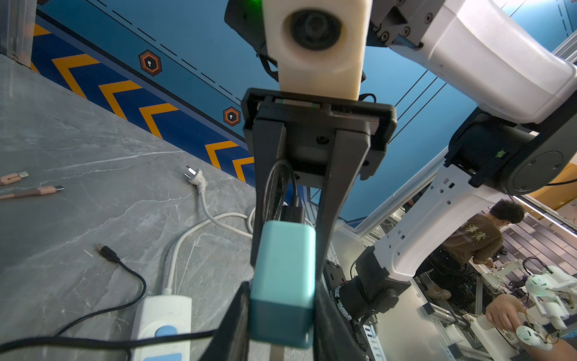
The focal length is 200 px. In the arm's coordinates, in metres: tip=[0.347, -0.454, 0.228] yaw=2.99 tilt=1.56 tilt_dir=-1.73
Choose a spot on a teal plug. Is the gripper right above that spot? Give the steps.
Teal plug: at (283, 281)
Going straight down, the gripper lands at: (282, 291)
Gap right in the picture ≈ -0.008 m
Gap up in the picture ≈ -0.005 m, after correcting for the viewing angle (in raw pixels, the point is above the landing spot)
Picture right, in the arm's axes = (cos(yaw), sin(yaw)) = (cos(2.99), sin(2.99)) = (-0.989, 0.151)
Picture up, in the arm's axes = (-sin(yaw), cos(yaw)) = (-0.151, -0.989)
Move = gap right * picture right + gap up * picture up = -0.008 * (-0.989, 0.151) + (-0.005) * (-0.151, -0.989) = (0.009, 0.004) m
New position = tip + move = (0.347, -0.454) + (0.009, 0.004) = (0.356, -0.450) m
Distance to move = sqrt(0.009^2 + 0.004^2) = 0.010 m
Lined up (within 0.02 m)? 0.010 < 0.02, so yes
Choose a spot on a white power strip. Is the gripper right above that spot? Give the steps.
White power strip: at (163, 312)
Going straight down, the gripper lands at: (282, 291)
Gap right in the picture ≈ -0.029 m
Gap up in the picture ≈ 0.067 m, after correcting for the viewing angle (in raw pixels, the point is below the landing spot)
Picture right, in the arm's axes = (cos(yaw), sin(yaw)) = (cos(2.99), sin(2.99)) = (-0.989, 0.151)
Picture up, in the arm's axes = (-sin(yaw), cos(yaw)) = (-0.151, -0.989)
Move = gap right * picture right + gap up * picture up = -0.029 * (-0.989, 0.151) + 0.067 * (-0.151, -0.989) = (0.019, -0.071) m
New position = tip + move = (0.347, -0.454) + (0.019, -0.071) = (0.366, -0.525) m
Distance to move = sqrt(0.019^2 + (-0.071)^2) = 0.073 m
Lined up (within 0.02 m)? 0.073 >= 0.02, so no
